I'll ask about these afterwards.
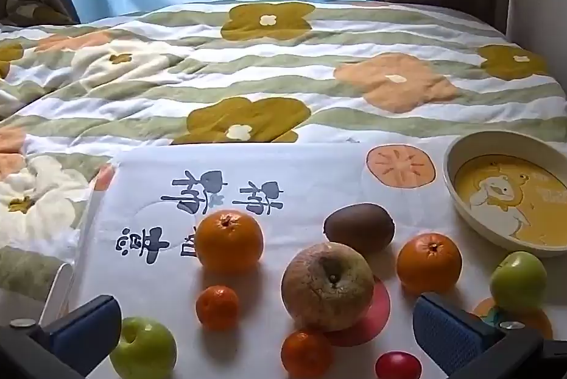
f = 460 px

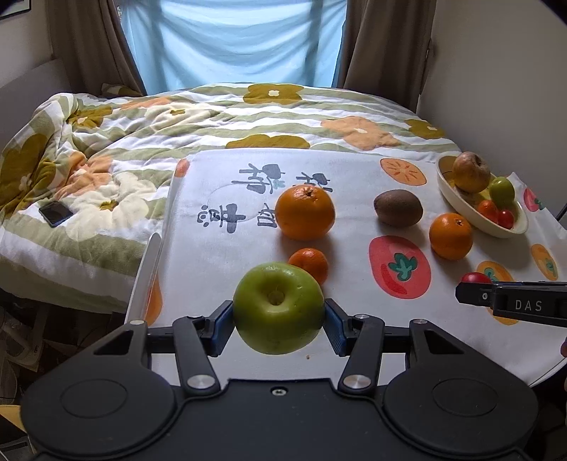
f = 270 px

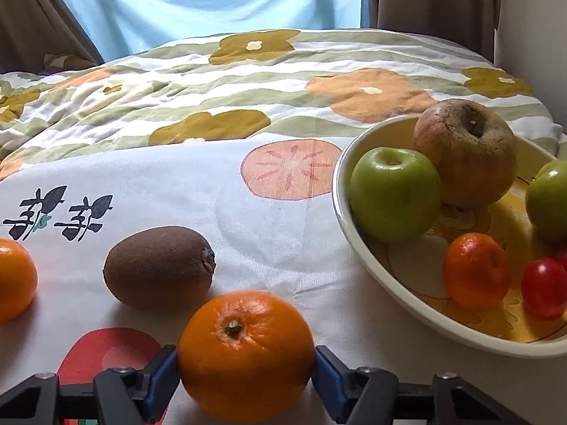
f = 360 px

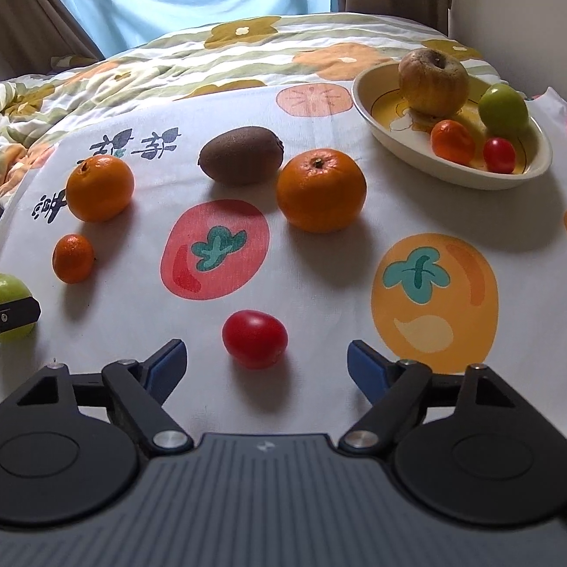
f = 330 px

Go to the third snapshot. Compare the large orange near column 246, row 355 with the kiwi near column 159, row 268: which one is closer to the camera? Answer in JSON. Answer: {"estimate": "large orange"}
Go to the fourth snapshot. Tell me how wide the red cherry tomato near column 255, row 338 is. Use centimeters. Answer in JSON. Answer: {"estimate_cm": 4}
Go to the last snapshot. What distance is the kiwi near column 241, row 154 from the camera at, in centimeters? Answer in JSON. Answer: {"estimate_cm": 23}
